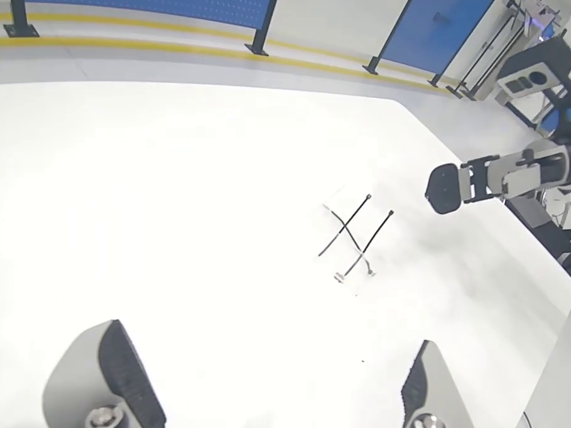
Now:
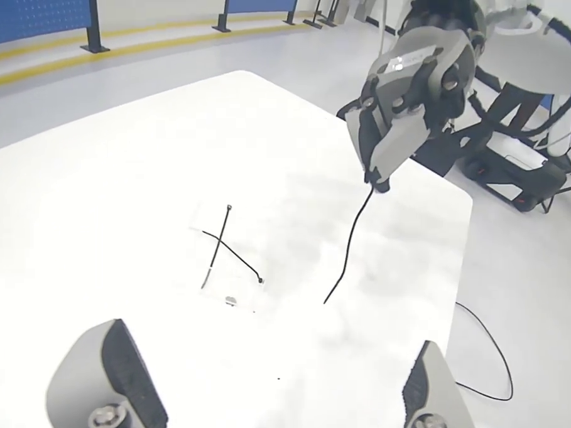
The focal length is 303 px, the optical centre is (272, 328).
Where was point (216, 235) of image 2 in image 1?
[343, 219]
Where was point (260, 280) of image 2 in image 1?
[370, 271]
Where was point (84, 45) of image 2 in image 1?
[248, 44]
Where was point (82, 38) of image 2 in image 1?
[249, 37]
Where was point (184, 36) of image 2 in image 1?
[336, 65]
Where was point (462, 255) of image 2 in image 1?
[559, 333]
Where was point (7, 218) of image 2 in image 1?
[174, 134]
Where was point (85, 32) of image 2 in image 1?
[254, 32]
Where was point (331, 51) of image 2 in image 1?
[465, 121]
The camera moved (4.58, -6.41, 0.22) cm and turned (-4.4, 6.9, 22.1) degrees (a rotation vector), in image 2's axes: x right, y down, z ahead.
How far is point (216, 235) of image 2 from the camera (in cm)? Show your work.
Match in image 1: (343, 219)
Lens distortion: small
Corrected for the turn = (343, 219) rotated by (4.4, -6.9, -22.1) degrees = (257, 182)
Parallax in y = 182 - 235 = -53 px
Pixels from centre = 182 - 328 = -146 px
Depth = (focal length * move down - pixels from centre * move ahead) / parallax = (303 * (-6.41) - (-146) * 0.22) / (-53) = (-1942.23 - (-32.12)) / (-53) = -1910.11 / (-53) = 36.0 cm
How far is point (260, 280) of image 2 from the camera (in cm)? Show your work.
Match in image 1: (370, 271)
Lens distortion: small
Corrected for the turn = (370, 271) rotated by (4.4, -6.9, -22.1) degrees = (301, 223)
Parallax in y = 223 - 280 = -57 px
Pixels from centre = 223 - 328 = -105 px
Depth = (focal length * move down - pixels from centre * move ahead) / parallax = (303 * (-6.41) - (-105) * 0.22) / (-57) = (-1942.23 - (-23.1)) / (-57) = -1919.13 / (-57) = 33.7 cm
